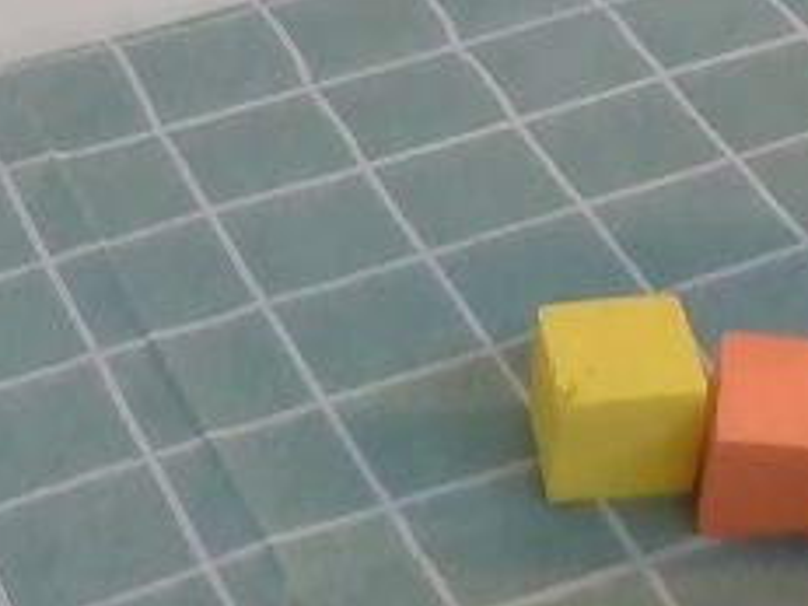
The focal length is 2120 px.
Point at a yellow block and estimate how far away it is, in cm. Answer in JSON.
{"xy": [624, 390], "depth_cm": 49.5}
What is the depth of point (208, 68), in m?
0.638
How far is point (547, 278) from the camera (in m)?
0.575
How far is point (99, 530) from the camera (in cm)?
51.8
